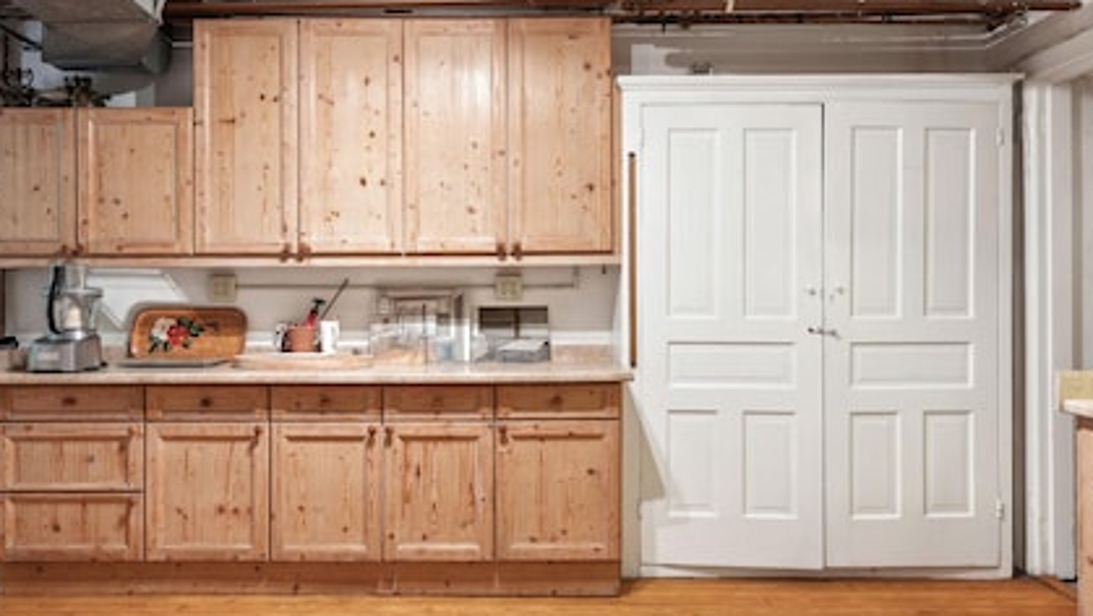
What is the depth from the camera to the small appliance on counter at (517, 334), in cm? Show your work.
Edge pixels: (475, 334), (550, 334)
Real span across the line of sight ≈ 36.9 cm
Span in the image = 550 - 475 = 75 px
Focal length ≈ 810 px
Distance = focal length × real span / span in the image = 810 × 36.9 / 75 = 398.5 cm
